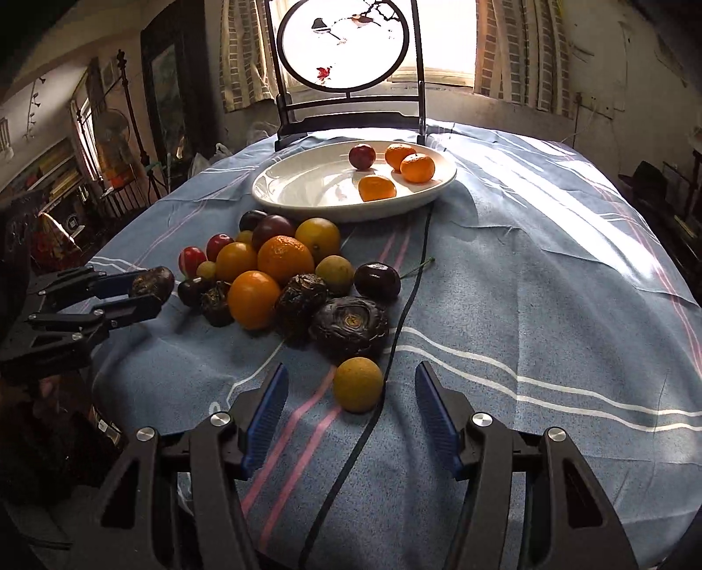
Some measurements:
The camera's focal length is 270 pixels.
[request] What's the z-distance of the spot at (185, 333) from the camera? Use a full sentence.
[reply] In camera coordinates, the spot at (185, 333) has a depth of 18.1 centimeters.
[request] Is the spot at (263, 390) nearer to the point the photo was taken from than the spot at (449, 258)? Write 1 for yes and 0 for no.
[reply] 1
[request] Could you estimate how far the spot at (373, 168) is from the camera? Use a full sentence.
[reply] Relative to the camera, the spot at (373, 168) sits at a depth of 36.4 centimeters.
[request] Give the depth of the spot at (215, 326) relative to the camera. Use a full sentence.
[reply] The camera's distance to the spot at (215, 326) comes out to 18.5 centimeters.
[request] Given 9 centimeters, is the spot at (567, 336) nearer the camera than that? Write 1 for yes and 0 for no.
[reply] 0
